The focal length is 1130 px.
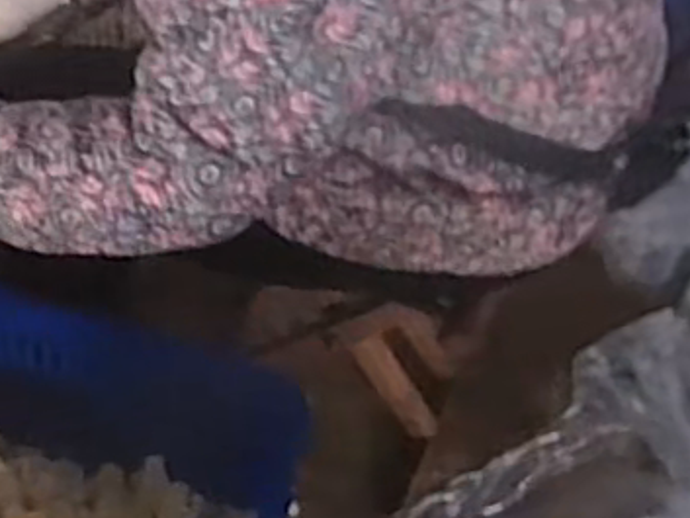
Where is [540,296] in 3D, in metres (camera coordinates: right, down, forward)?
(0.223, 0.044, 1.333)

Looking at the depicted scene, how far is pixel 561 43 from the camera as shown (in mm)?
803

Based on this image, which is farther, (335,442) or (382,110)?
(335,442)

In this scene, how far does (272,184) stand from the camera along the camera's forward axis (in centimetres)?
77.4

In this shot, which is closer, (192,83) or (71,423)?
(192,83)

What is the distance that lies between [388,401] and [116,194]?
528 mm

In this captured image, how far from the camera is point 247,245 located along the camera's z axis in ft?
3.537

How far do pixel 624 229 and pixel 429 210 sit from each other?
1.303 ft

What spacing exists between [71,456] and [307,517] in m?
0.280

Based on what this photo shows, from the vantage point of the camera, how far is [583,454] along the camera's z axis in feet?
3.835

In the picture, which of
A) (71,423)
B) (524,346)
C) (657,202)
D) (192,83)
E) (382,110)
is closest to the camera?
(192,83)

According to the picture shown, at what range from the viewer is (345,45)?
72.6cm

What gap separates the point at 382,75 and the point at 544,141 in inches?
6.74

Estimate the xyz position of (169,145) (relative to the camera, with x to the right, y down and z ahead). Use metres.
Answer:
(-0.117, -0.075, 0.749)

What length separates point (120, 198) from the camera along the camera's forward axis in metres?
0.775

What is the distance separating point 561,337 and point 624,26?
556 millimetres

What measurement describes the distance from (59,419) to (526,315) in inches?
22.42

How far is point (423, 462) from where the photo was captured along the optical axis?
3.973 ft

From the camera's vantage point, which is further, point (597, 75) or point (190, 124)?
point (597, 75)

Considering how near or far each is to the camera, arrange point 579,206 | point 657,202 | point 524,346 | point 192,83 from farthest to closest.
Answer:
point 524,346 > point 657,202 > point 579,206 > point 192,83

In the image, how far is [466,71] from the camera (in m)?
0.798

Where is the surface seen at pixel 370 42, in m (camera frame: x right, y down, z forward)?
(0.015, -0.137, 0.730)

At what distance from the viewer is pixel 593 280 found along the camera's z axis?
1281mm
